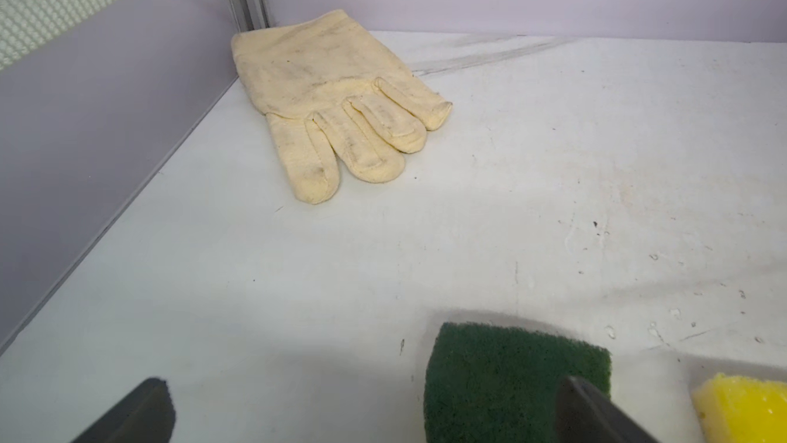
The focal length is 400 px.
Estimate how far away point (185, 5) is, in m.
0.383
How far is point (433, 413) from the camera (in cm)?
14.9
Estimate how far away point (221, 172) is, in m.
0.289
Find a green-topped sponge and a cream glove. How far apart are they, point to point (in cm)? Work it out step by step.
Green-topped sponge: pixel (496, 368), depth ≈ 15.6 cm
Cream glove: pixel (336, 93), depth ≈ 33.0 cm
Gap in the image plane ≈ 15.6 cm
Depth gap = 33.0 − 15.6 = 17.4 cm
Straight-line distance = √(gap in the image plane² + depth gap²) = √(15.6² + 17.4²) = 23.4 cm
